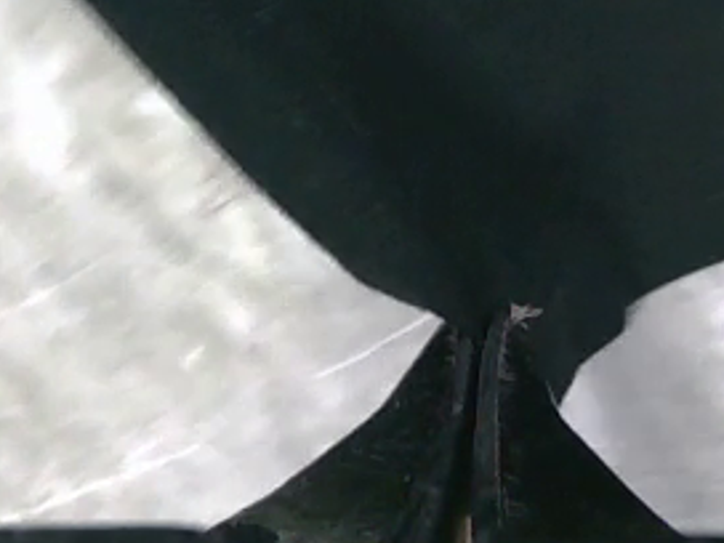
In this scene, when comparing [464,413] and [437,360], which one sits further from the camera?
[437,360]

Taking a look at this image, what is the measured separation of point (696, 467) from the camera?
0.217 m

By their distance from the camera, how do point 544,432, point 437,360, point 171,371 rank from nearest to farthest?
point 544,432
point 437,360
point 171,371

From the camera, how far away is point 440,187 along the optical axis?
0.620ft

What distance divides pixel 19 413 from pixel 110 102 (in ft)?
0.235

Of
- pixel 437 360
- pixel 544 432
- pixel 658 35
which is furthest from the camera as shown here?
pixel 658 35

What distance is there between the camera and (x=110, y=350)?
0.218 metres

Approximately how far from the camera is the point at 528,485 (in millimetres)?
88

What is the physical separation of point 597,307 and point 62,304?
0.341 feet

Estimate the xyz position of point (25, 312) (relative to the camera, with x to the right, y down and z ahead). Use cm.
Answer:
(-6.5, 0.8, 21.7)

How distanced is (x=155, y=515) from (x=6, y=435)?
3.5 cm

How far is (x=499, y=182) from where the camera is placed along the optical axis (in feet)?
0.618

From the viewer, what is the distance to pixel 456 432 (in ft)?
0.337

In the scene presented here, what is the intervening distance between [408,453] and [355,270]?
108 millimetres

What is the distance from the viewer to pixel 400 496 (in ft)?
0.285

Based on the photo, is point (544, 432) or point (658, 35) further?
point (658, 35)

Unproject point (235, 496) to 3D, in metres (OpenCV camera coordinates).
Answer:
(-0.026, 0.048, 0.232)

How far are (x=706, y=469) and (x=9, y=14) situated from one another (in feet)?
0.532

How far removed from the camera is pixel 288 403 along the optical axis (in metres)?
0.220

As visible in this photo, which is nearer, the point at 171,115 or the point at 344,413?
the point at 171,115

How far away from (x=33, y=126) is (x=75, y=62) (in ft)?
0.050

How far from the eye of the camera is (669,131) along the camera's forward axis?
7.19 inches

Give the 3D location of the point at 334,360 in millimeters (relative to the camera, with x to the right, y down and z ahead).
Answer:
(-5, 18, 214)
